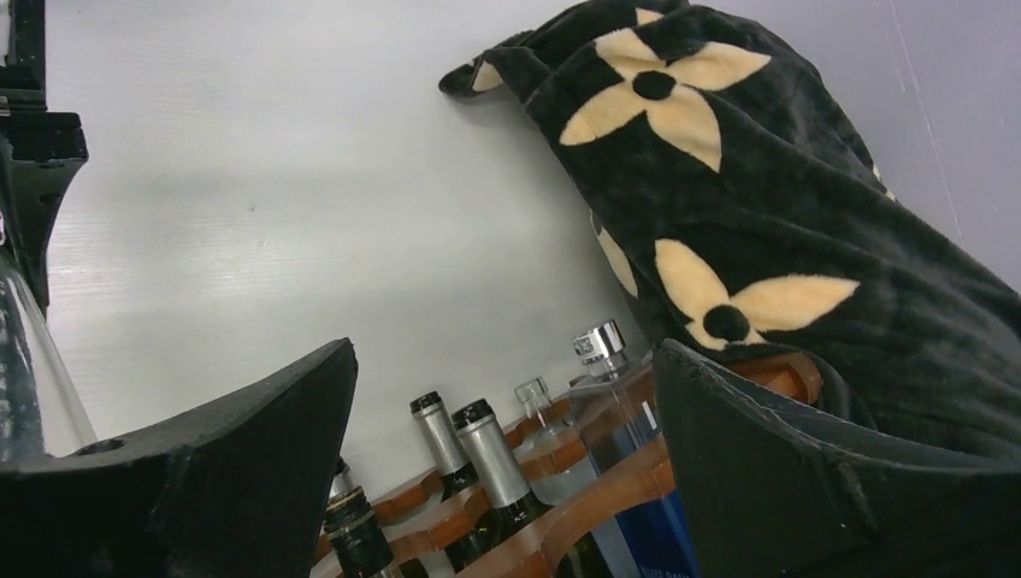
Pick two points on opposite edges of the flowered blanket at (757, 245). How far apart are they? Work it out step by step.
Actual size ≈ 24.7 cm
Edges: (651, 340), (866, 148)
Size in pixels = √((866 - 651)² + (340 - 148)²) = 288 px
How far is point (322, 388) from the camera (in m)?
0.120
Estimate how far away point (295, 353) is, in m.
0.449
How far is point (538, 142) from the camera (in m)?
0.595
